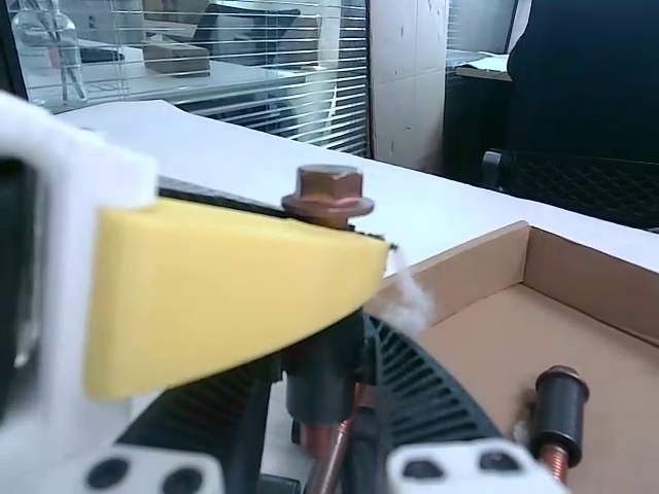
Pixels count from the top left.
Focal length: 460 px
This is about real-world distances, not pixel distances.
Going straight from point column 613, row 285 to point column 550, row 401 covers 100mm.
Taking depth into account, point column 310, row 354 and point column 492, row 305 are 180mm apart.
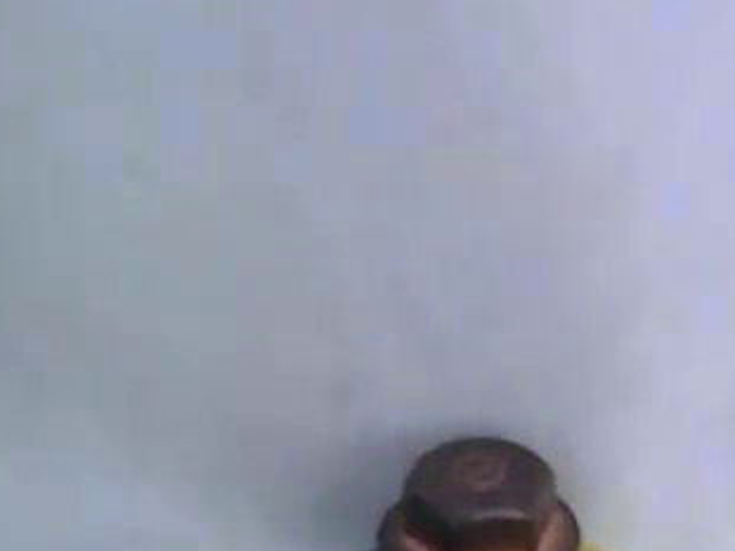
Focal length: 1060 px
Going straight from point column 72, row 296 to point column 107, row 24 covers 28mm.
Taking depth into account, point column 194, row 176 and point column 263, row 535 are 42mm apart.
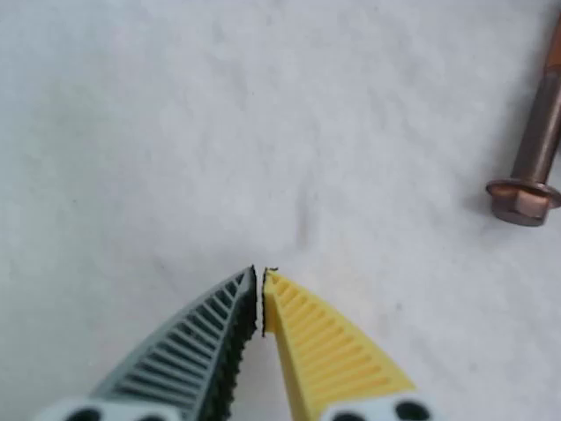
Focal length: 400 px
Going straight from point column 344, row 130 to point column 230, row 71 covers 55mm.
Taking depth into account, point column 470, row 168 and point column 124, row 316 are 149mm apart.
